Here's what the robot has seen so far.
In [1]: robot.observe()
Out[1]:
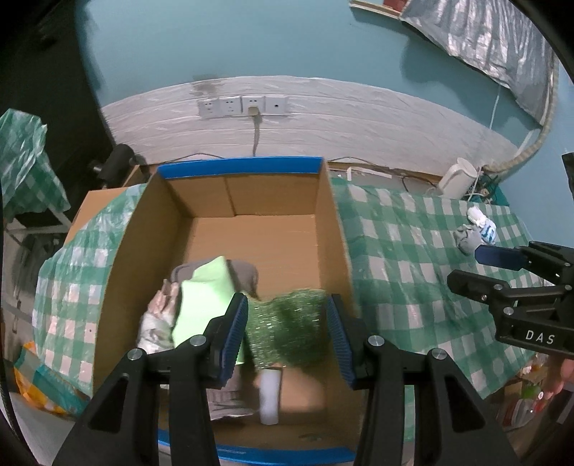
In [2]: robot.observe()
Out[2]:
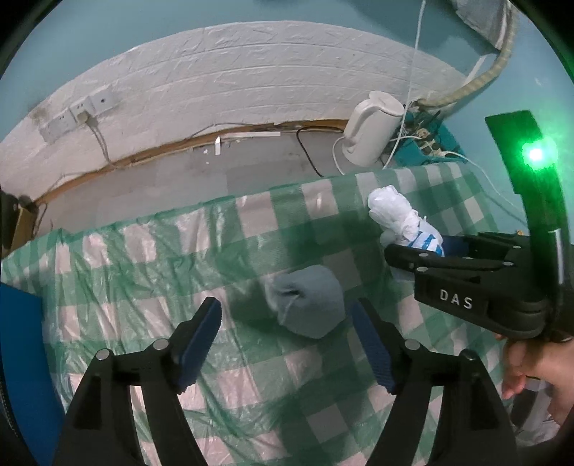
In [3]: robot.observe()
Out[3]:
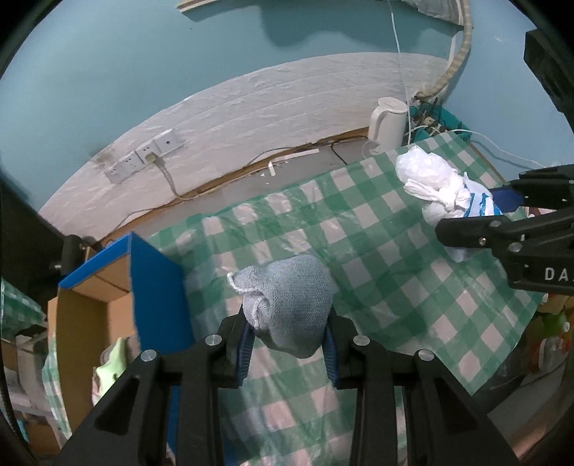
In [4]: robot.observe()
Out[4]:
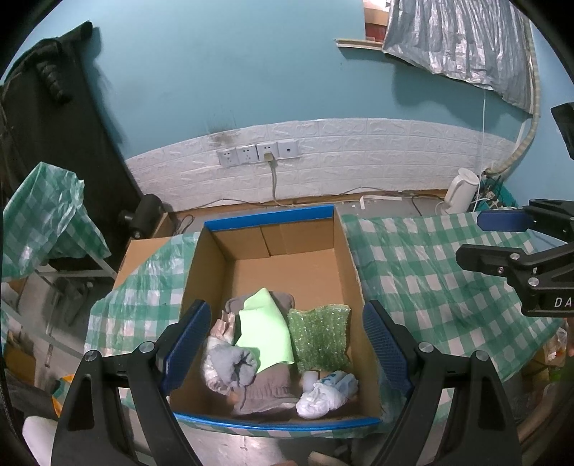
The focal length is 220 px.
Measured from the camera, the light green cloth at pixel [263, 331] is 28 cm away.
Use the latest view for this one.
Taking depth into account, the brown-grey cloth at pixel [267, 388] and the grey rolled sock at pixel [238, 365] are 5 cm apart.
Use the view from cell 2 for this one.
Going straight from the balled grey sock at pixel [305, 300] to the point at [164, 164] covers 73 cm.
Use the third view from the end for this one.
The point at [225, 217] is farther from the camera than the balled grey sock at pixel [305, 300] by 5 cm.
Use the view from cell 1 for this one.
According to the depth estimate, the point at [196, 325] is 20 cm from the camera.
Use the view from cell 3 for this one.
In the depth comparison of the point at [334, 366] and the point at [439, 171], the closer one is the point at [334, 366].
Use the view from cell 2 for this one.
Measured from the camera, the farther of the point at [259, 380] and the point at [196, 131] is the point at [196, 131].
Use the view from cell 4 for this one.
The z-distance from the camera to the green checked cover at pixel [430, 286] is 34 cm.
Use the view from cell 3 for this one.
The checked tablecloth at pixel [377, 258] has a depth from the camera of 29 cm.
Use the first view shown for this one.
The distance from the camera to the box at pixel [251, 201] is 32 cm.
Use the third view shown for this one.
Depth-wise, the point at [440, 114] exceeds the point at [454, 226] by 69 cm.
